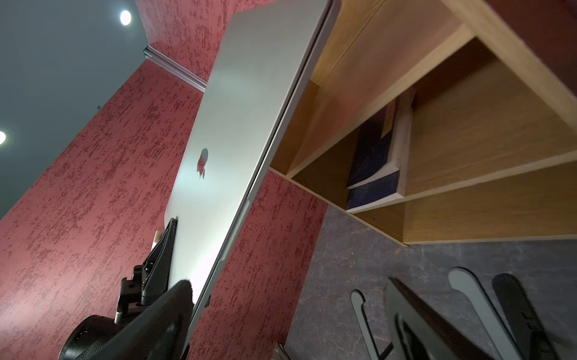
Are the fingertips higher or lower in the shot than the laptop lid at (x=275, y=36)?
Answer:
Lower.
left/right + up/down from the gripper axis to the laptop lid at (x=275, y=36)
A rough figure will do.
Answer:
Left 9mm, up 109mm.
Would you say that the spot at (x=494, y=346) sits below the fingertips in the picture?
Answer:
Yes.
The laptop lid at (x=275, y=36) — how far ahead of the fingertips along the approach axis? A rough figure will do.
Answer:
~118mm.
